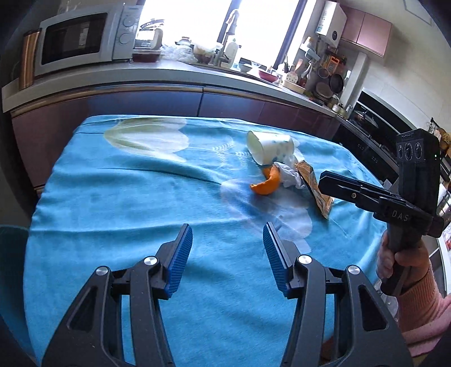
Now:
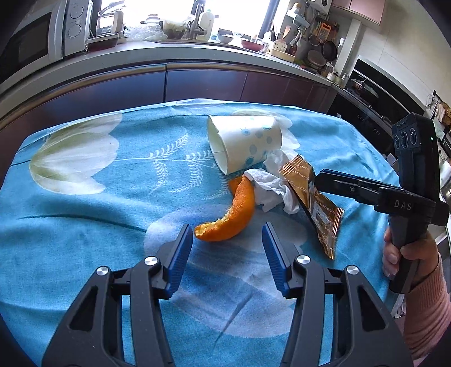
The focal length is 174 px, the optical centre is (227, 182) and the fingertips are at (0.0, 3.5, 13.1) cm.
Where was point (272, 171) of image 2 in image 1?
[289, 165]
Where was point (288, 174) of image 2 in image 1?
[298, 167]
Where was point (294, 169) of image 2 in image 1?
[301, 166]
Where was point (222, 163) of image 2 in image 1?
[258, 159]
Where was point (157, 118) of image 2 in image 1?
[213, 127]
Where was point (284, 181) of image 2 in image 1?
[296, 170]
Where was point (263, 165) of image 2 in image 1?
[283, 161]
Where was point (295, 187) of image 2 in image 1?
[302, 174]
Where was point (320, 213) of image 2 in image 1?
[317, 193]
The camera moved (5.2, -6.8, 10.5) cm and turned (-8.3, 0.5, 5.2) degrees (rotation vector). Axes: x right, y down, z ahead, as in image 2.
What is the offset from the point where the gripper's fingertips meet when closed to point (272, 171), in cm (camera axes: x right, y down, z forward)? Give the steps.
Same point in image 1: (289, 165)
Lens distortion: small
With the camera's turn undone = (289, 165) rotated by (8.3, -0.5, -5.2) degrees = (286, 133)
Disparity in y = 133 - 171 = -38 px
Pixels from centre = 133 - 182 = -49 px
Depth = (focal length * move down - pixels from centre * move ahead) / disparity = (174 * (-6.8) - (-49) * 10.5) / (-38) = (-1183.2 - (-514.5)) / (-38) = -668.7 / (-38) = 17.6 cm
Right of the camera: about 4.7 cm
Down from the camera: about -1.1 cm
From the fingertips = (right, down, depth) - fingertips = (4.7, -1.1, 17.6) - (0.0, 3.5, 13.1) = (4.7, -4.6, 4.5) cm
Would the fingertips close on that exact spot? no
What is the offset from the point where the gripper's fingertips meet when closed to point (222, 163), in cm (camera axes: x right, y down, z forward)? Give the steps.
Same point in image 1: (258, 159)
Lens distortion: small
With the camera's turn undone = (258, 159) rotated by (8.3, -0.5, -5.2) degrees = (254, 130)
Disparity in y = 130 - 163 = -33 px
Pixels from centre = 130 - 182 = -52 px
Depth = (focal length * move down - pixels from centre * move ahead) / disparity = (174 * (-6.8) - (-52) * 10.5) / (-33) = (-1183.2 - (-546)) / (-33) = -637.2 / (-33) = 19.3 cm
Right of the camera = (x - centre x) * depth / focal length = (222 - 227) * 19.3 / 174 = -0.6 cm
Down from the camera = (y - centre y) * depth / focal length = (163 - 182) * 19.3 / 174 = -2.1 cm
From the fingertips = (right, down, depth) - fingertips = (-0.6, -2.1, 19.3) - (0.0, 3.5, 13.1) = (-0.6, -5.6, 6.2) cm
Would the fingertips close on that exact spot? no
